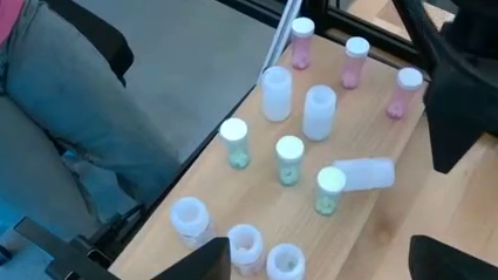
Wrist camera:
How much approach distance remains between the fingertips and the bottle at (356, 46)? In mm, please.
368 mm
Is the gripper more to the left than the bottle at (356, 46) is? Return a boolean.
true
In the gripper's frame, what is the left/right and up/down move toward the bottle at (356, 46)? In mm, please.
right: 58 mm and up: 61 mm
